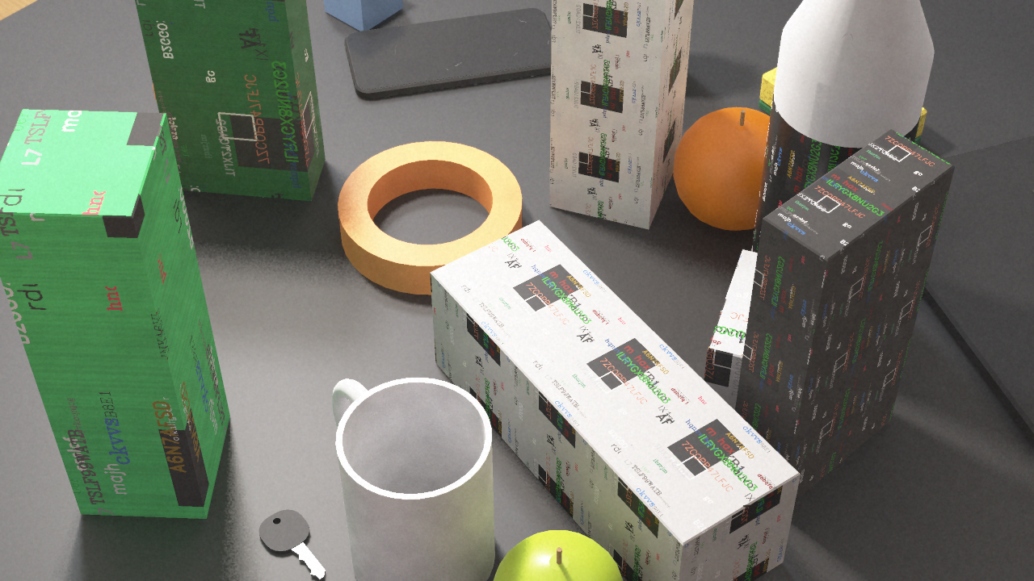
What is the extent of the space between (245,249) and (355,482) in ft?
0.922

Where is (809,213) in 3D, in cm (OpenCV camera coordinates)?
(13.1, -3.5, 71.3)

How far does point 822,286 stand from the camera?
0.703 metres

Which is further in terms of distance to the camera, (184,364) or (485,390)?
(485,390)

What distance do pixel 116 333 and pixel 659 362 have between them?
26.6cm

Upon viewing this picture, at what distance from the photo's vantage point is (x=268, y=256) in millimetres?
961

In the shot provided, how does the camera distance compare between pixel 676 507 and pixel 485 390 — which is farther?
pixel 485 390

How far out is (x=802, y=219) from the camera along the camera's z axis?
2.328ft

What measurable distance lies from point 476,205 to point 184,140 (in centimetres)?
18.3

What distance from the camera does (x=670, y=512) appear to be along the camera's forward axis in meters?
0.736

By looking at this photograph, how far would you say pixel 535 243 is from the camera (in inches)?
33.89

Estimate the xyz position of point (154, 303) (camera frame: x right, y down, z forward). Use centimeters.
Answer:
(-16.2, 0.6, 71.0)

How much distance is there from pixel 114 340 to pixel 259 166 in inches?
10.68

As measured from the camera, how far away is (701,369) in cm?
89.5

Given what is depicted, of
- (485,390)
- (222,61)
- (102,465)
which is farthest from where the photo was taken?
(222,61)

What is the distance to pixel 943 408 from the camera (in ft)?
2.868

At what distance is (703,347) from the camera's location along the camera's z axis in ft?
2.975
